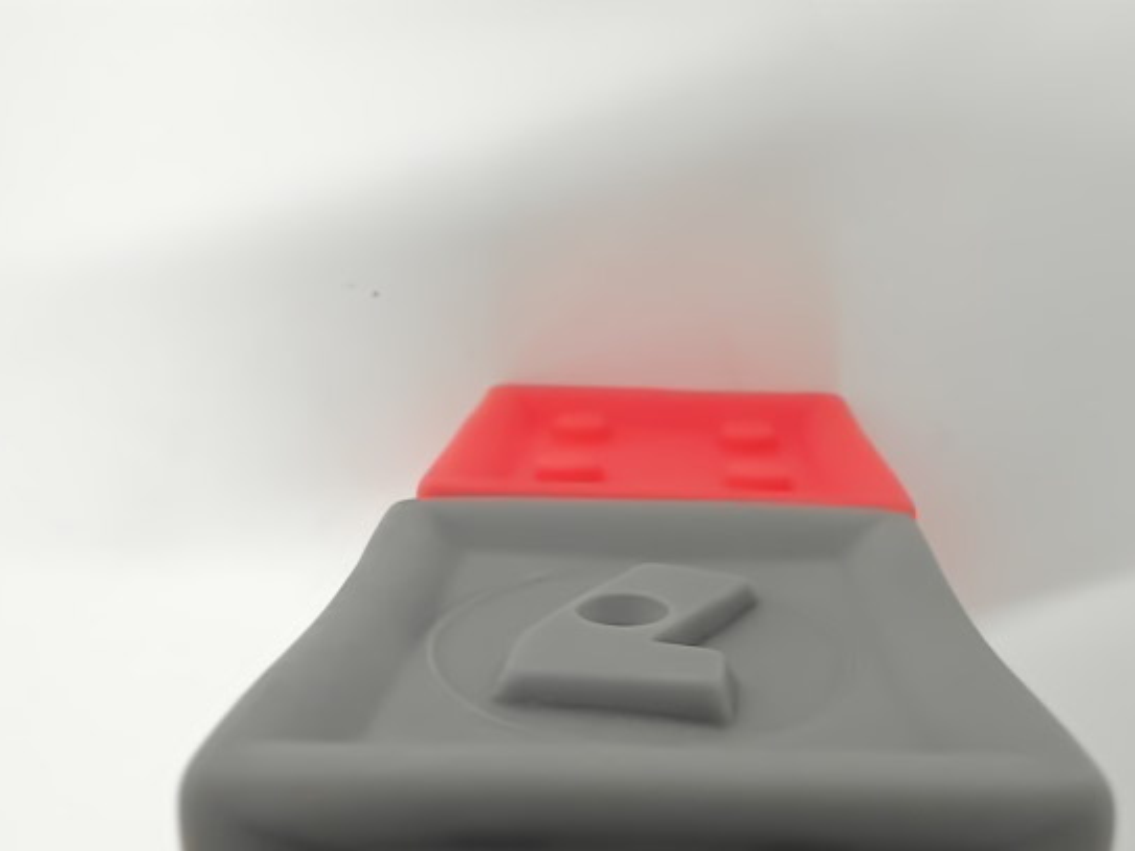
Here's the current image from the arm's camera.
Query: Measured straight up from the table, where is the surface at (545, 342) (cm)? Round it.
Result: 0 cm
